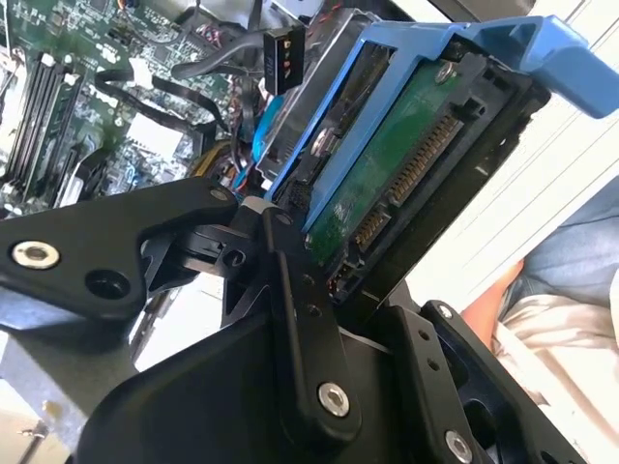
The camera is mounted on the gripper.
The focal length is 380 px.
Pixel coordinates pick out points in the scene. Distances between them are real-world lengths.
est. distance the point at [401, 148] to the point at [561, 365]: 70.5 cm
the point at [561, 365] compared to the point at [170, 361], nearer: The point at [170, 361]
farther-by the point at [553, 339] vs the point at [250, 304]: 55.8 cm
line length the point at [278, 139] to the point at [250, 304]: 17.1 cm
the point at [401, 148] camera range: 10.0 cm
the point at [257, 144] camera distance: 28.5 cm
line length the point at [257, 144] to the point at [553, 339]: 64.5 cm
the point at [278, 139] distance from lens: 24.9 cm
